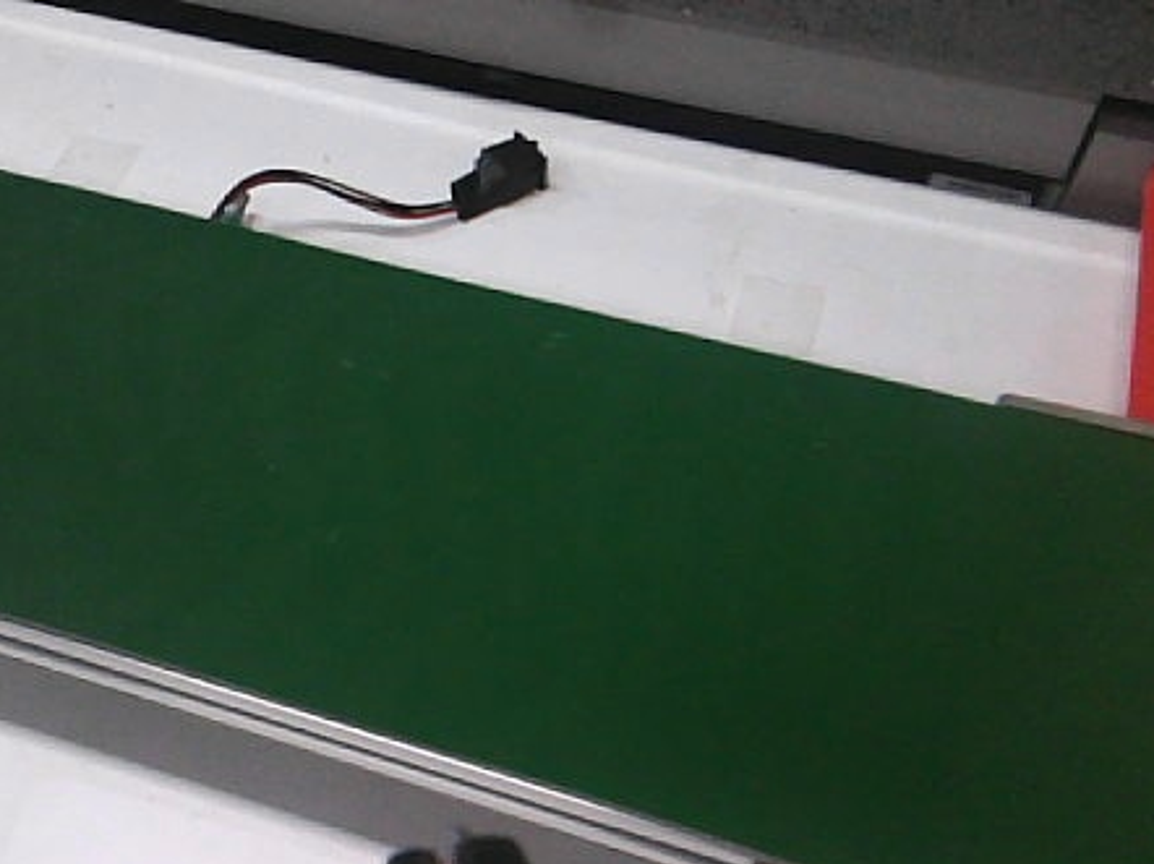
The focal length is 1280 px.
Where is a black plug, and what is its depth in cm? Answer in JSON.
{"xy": [507, 170], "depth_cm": 50.1}
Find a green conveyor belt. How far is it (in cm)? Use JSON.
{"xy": [925, 646], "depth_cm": 31.5}
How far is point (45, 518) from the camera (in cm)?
34.3
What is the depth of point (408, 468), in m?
0.35
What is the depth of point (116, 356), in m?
0.37
